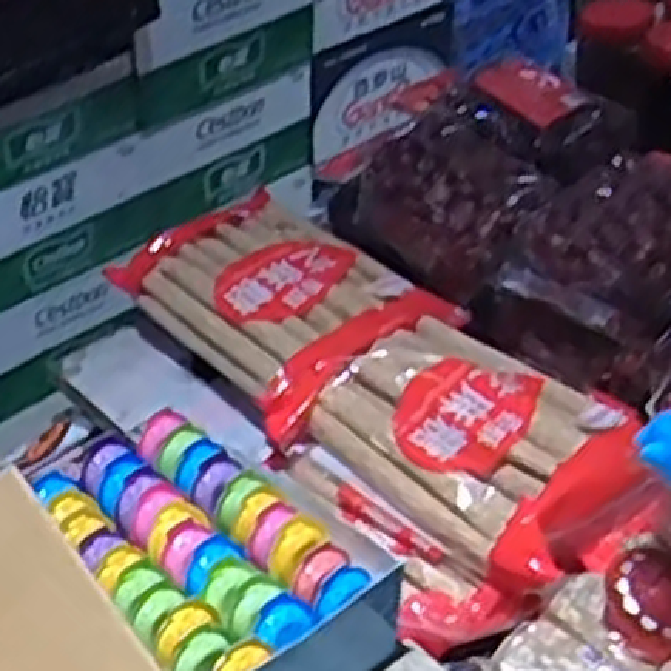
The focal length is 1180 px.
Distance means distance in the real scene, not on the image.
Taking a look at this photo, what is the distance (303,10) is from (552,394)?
1602 millimetres

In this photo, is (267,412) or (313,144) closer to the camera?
(267,412)

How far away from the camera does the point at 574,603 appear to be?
0.709m

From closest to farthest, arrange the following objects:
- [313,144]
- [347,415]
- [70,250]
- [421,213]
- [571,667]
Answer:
1. [571,667]
2. [347,415]
3. [421,213]
4. [70,250]
5. [313,144]

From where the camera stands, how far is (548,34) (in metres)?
2.783

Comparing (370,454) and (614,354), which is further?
(614,354)

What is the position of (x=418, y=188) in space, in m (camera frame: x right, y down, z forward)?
(0.067, -0.119, 0.986)

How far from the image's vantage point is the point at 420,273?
100.2cm

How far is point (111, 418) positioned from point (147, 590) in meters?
0.334

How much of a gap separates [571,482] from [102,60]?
53.95 inches

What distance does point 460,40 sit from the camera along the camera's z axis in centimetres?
265.7

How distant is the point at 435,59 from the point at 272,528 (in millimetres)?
2024

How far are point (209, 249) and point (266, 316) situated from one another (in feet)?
0.363

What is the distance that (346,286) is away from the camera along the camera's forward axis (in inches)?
38.70

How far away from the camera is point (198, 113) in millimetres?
2151

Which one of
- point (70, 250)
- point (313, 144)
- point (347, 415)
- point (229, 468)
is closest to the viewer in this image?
point (229, 468)

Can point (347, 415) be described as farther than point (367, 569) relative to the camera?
Yes

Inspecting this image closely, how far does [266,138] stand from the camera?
2319 millimetres

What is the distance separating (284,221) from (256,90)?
1.256m

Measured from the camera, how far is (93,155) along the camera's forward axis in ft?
6.574

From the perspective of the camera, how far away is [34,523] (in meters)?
0.502

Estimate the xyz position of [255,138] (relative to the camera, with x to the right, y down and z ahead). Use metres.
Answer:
(-0.157, -0.378, 2.295)

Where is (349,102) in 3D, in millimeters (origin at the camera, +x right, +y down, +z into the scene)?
(24, -474, 2465)
